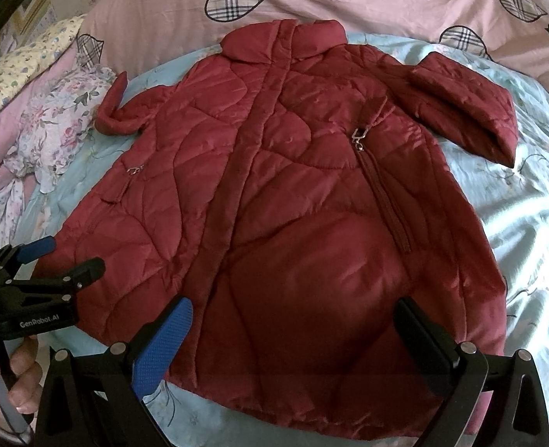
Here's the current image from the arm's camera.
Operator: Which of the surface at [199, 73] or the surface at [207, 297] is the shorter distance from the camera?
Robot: The surface at [207, 297]
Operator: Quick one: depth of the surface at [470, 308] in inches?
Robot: ~3.9 inches
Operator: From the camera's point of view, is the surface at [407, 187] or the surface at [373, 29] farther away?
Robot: The surface at [373, 29]
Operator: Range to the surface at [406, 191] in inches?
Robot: ~7.6 inches
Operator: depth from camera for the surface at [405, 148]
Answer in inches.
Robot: ~8.6 inches
